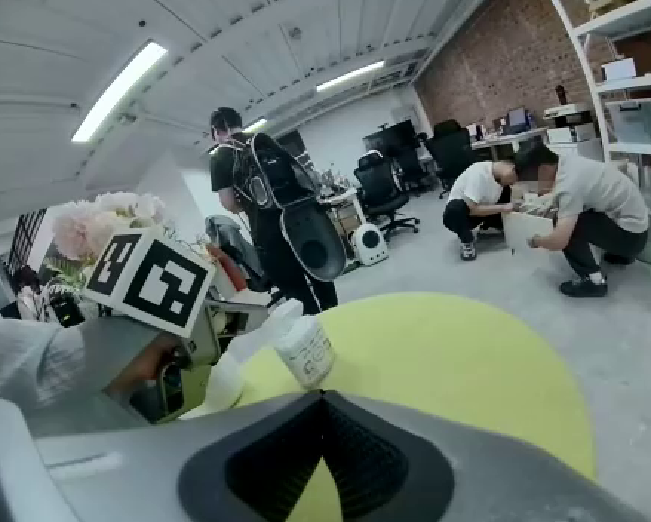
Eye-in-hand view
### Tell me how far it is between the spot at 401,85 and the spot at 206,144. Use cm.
449.6

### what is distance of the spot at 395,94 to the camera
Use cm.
462.0

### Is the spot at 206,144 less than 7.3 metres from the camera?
Yes.

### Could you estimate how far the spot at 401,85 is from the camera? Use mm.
4537

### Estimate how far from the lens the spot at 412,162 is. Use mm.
4898

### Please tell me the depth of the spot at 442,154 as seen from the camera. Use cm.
261.6

